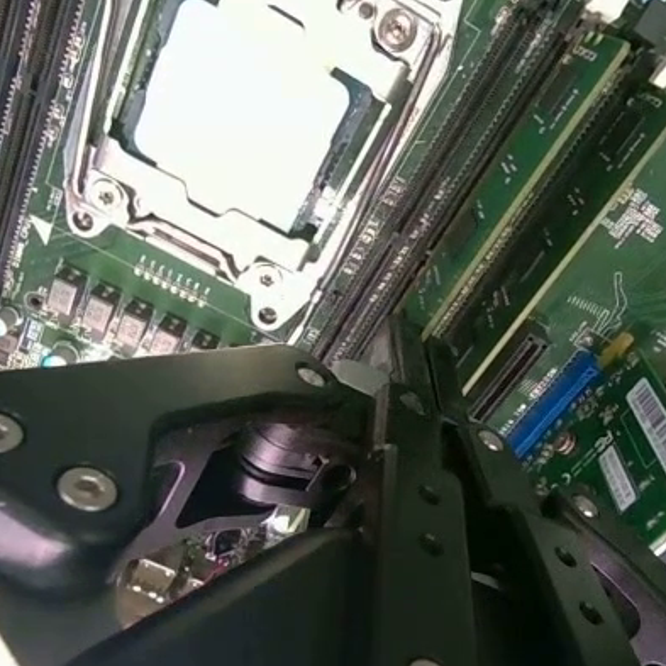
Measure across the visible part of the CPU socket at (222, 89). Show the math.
Actual size ≈ 7.4 cm
Opposite edges: (103, 27), (387, 175)
Size in the image = √((387 - 103)² + (175 - 27)²) = 320 px
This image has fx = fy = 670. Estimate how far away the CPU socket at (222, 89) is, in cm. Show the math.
Depth = focal length · actual size / size in the image = 670 · 7.4 / 320 = 15.5 cm
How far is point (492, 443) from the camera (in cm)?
13.2
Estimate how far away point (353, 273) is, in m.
0.185
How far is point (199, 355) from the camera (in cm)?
10.5
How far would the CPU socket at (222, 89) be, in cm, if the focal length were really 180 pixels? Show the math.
Depth = focal length · actual size / size in the image = 180 · 7.4 / 320 = 4.2 cm
